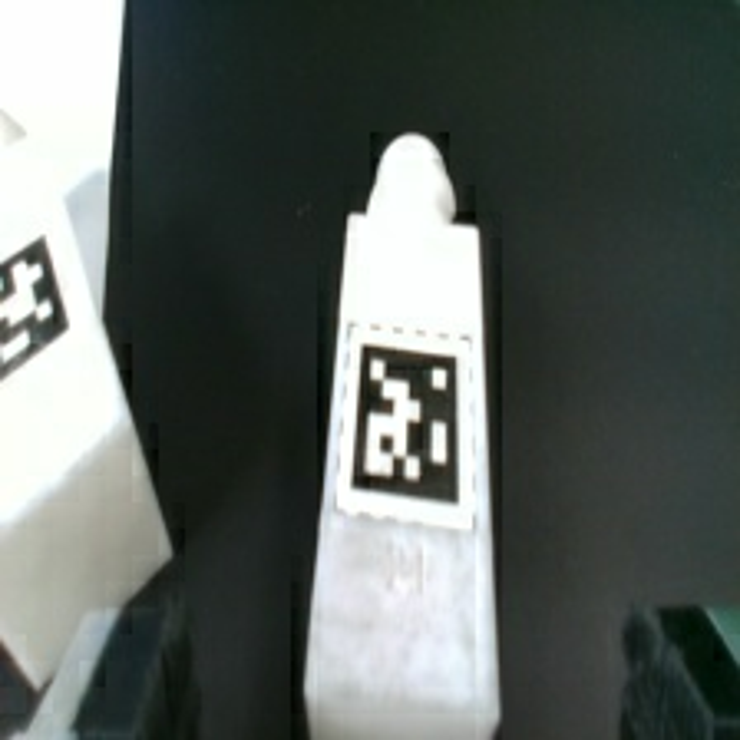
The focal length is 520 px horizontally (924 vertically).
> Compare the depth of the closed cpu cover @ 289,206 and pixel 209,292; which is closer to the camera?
no closed cpu cover in this image
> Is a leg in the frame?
yes
